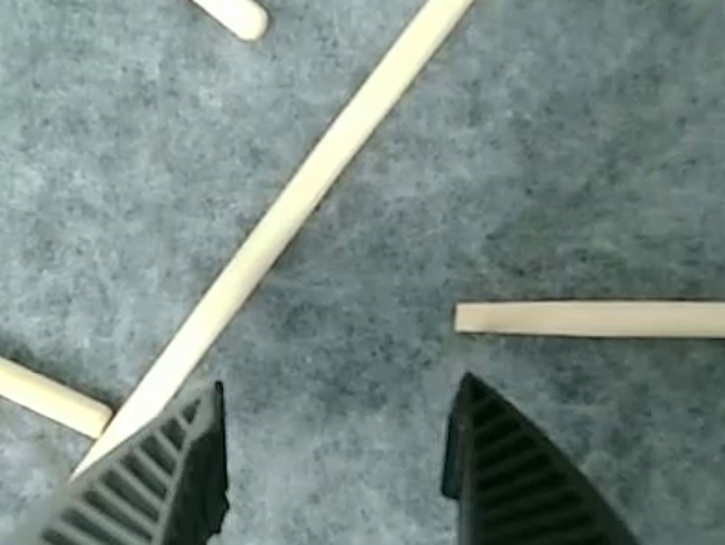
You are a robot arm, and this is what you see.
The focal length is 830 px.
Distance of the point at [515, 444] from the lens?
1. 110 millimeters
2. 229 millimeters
1. 110 millimeters
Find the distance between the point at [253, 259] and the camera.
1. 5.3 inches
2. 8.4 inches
1. 5.3 inches
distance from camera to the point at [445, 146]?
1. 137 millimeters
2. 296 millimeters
1. 137 millimeters
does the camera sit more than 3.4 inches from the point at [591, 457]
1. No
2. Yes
2. Yes
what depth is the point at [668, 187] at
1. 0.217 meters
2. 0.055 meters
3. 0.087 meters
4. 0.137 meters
4. 0.137 meters
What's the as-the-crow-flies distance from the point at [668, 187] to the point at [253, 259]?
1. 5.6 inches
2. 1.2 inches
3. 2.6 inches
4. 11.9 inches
3. 2.6 inches
